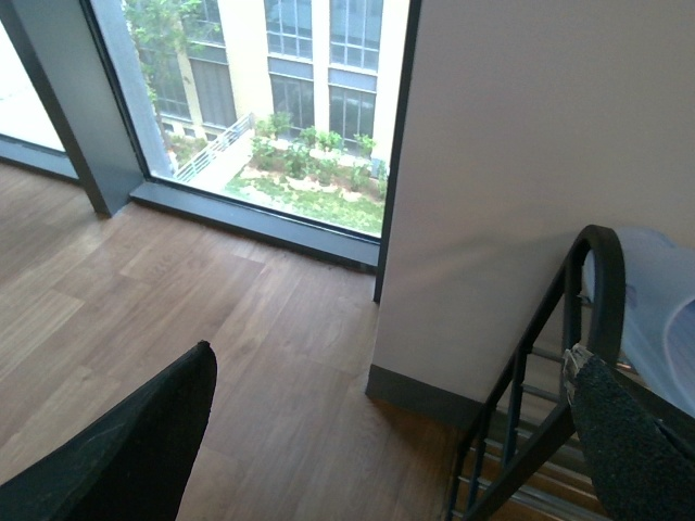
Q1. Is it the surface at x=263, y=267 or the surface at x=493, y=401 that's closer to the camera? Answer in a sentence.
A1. Between the surface at x=263, y=267 and the surface at x=493, y=401, the lens is nearest to the surface at x=493, y=401.

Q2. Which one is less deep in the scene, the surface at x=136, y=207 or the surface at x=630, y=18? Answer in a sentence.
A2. Measured from the camera, the closer of the surface at x=136, y=207 and the surface at x=630, y=18 is the surface at x=630, y=18.

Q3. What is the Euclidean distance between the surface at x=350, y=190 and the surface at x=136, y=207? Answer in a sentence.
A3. The distance separating the surface at x=350, y=190 and the surface at x=136, y=207 is roughly 62.2 cm.

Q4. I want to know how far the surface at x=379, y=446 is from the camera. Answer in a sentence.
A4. From where the picture was taken, the surface at x=379, y=446 is about 77.2 cm away.

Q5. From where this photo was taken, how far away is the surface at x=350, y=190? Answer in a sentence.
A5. The surface at x=350, y=190 appears at a camera distance of 102.6 cm.

